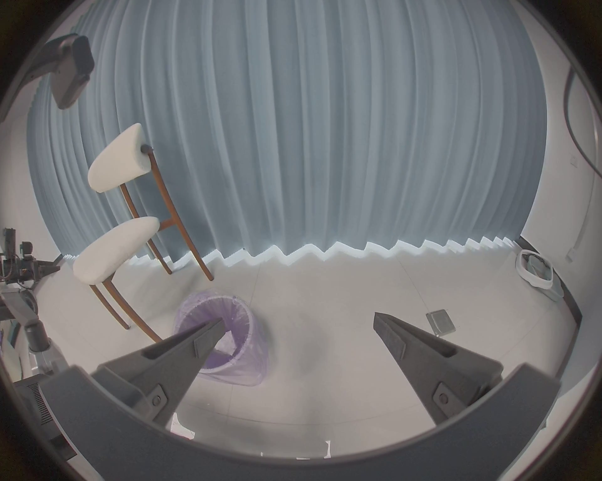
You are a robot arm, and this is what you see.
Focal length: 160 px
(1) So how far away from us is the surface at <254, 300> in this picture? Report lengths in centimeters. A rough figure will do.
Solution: Around 71 centimeters.
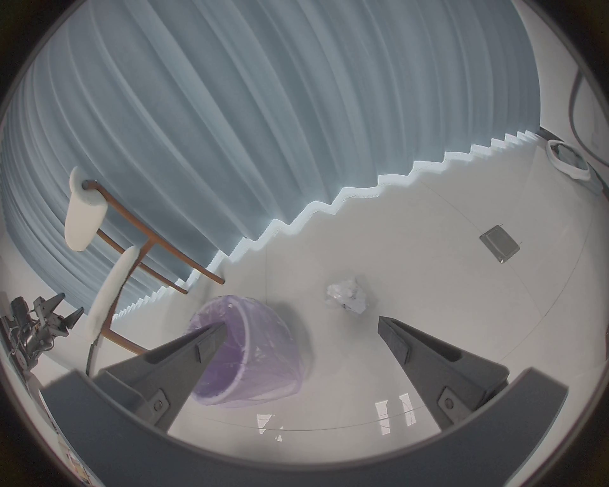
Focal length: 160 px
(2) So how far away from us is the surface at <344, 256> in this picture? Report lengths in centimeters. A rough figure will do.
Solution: Around 58 centimeters.
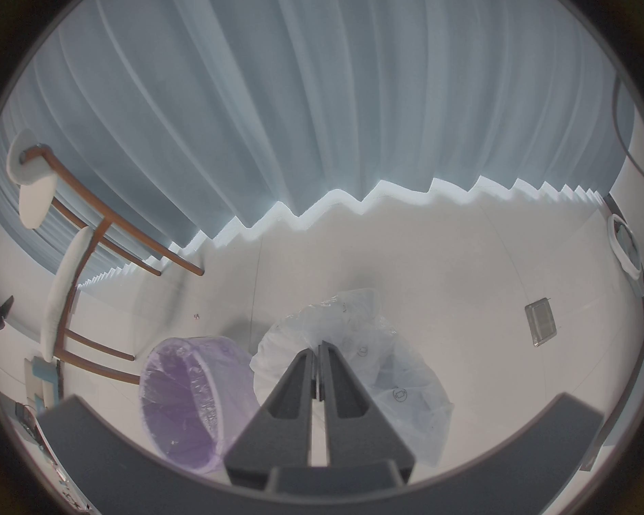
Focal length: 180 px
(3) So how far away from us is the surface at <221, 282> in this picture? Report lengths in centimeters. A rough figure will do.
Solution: Around 57 centimeters.
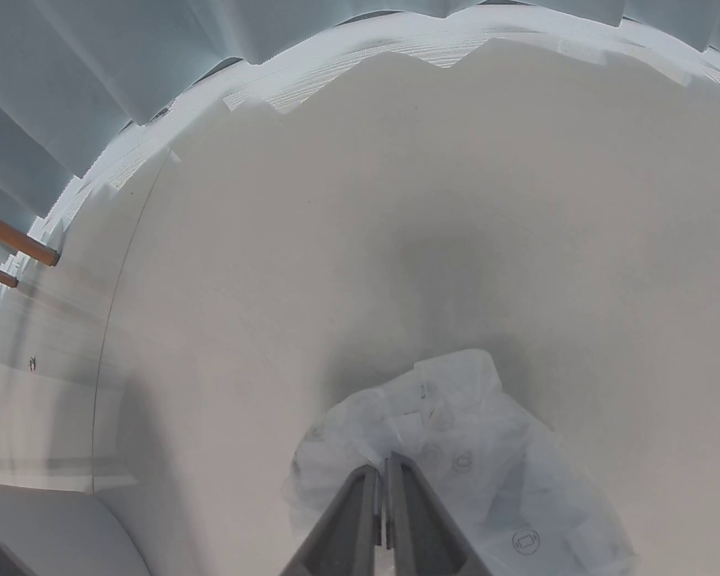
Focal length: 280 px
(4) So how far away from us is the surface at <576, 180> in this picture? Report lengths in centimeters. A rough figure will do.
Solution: Around 16 centimeters.
